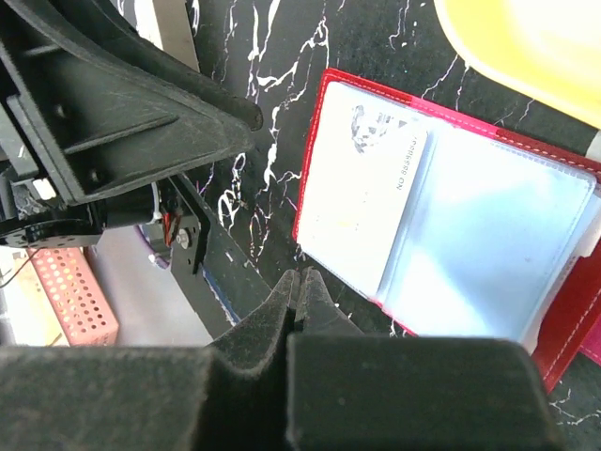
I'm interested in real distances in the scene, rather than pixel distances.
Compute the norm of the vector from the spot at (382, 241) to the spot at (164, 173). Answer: about 10.7 centimeters
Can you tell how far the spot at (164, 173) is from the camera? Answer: about 19.6 centimeters
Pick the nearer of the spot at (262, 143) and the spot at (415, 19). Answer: the spot at (415, 19)
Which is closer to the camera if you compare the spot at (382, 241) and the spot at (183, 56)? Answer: the spot at (382, 241)
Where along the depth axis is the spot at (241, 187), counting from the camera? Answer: about 30.7 centimeters
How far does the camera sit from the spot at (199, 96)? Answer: about 20.5 centimeters
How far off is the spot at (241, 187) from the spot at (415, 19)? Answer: about 17.5 centimeters
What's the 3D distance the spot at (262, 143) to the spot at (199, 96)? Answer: about 7.6 centimeters
